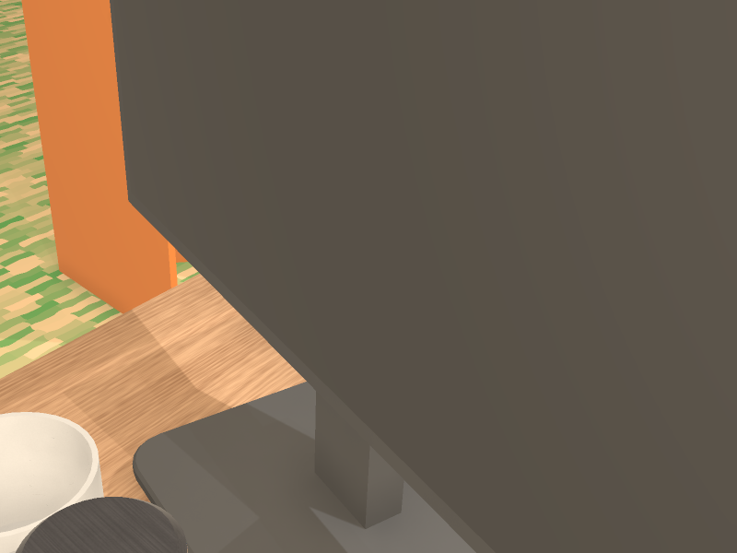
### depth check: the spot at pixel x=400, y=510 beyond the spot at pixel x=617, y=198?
yep

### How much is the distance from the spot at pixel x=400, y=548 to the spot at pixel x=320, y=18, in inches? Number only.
11.2

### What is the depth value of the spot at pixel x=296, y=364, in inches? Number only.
20.8

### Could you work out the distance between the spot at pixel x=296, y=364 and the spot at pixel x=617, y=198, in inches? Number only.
10.7

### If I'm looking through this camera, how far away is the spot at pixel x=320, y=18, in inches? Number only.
16.3

